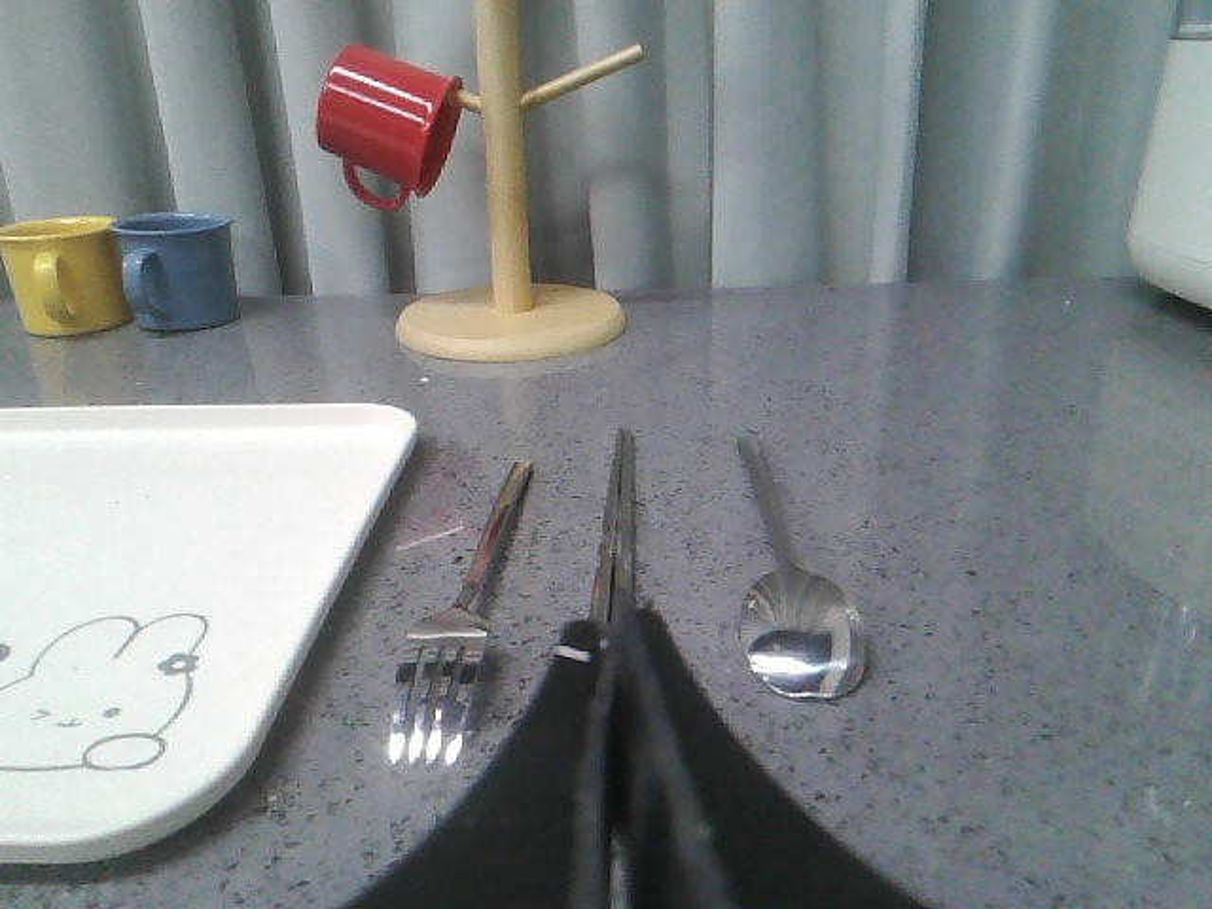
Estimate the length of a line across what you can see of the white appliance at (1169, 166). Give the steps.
Real span ≈ 14.6 cm
Endpoints: (1169, 44), (1169, 292)
Apparent span = 292 - 44 = 248 px
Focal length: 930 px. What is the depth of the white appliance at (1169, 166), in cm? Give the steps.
Distance = focal length · real span / apparent span = 930 · 14.6 / 248 = 54.8 cm
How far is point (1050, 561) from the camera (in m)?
0.32
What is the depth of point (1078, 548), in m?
0.33
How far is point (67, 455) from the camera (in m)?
0.43
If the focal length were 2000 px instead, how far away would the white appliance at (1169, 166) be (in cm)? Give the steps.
Distance = focal length · real span / apparent span = 2000 · 14.6 / 248 = 117.7 cm
